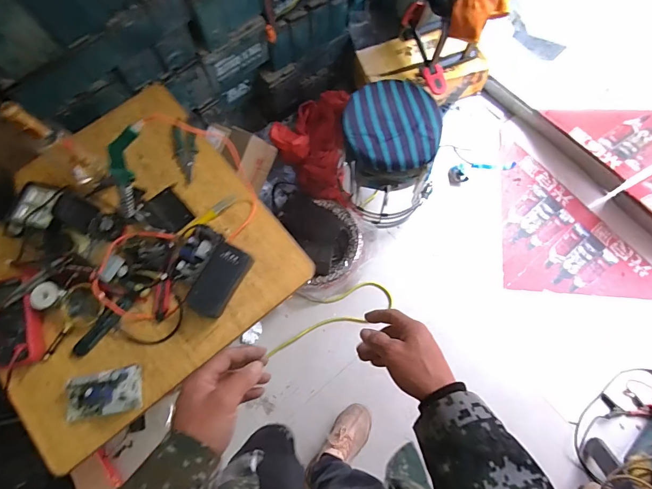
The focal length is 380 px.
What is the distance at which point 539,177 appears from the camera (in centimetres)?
143.8

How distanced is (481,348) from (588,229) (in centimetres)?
60.0

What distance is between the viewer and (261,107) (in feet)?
4.797

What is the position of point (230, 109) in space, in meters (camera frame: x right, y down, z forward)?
(-0.337, -0.482, 1.373)

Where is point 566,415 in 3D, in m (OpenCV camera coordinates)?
(0.801, 0.569, 1.233)

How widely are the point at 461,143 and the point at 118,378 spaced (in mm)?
1357

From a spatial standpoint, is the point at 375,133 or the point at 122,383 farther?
the point at 375,133

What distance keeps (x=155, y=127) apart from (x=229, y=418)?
2.705 ft

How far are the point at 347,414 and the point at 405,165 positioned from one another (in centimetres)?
80.3

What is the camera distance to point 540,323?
1.325 meters

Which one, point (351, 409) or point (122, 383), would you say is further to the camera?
point (351, 409)

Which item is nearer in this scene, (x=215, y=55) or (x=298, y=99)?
(x=215, y=55)

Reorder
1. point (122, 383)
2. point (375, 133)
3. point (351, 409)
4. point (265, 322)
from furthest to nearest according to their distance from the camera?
point (265, 322)
point (351, 409)
point (375, 133)
point (122, 383)

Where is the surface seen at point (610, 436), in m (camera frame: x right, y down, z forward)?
(0.923, 0.624, 1.196)

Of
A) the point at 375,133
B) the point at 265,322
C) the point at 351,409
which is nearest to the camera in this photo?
the point at 375,133

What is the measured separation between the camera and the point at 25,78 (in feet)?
2.707

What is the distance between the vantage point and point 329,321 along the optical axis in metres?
1.347

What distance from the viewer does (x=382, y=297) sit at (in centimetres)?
135.8

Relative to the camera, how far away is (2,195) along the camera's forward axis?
91.3 centimetres

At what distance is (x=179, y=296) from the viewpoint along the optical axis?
0.836 metres

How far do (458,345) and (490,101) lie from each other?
0.979 m

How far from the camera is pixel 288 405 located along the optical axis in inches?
50.47

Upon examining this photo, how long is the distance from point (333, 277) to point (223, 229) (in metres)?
0.537
